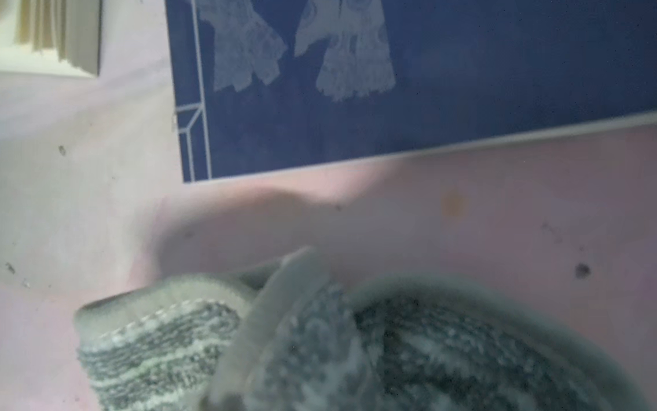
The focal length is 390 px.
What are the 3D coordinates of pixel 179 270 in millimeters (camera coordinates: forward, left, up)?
(122, 46, -19)

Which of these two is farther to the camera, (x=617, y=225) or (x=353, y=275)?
(x=353, y=275)

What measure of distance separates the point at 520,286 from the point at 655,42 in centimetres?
5.2

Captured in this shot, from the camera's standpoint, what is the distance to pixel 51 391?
0.143 meters

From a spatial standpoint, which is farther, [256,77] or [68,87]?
[68,87]

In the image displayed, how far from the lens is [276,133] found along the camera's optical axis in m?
0.103

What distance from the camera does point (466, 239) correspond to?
0.094 meters

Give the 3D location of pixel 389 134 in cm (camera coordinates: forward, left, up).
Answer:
(9.1, -1.5, 1.5)

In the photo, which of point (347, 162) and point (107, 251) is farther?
point (107, 251)

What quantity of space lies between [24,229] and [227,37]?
102 mm

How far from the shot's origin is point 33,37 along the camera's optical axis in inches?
4.39

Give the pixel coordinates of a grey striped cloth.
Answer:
(392,406)

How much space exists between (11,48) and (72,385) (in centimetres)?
10.3

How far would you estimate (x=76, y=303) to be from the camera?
137mm

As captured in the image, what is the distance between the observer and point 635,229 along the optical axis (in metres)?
0.082

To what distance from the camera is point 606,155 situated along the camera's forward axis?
0.275 ft

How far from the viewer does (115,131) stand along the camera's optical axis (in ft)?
0.419
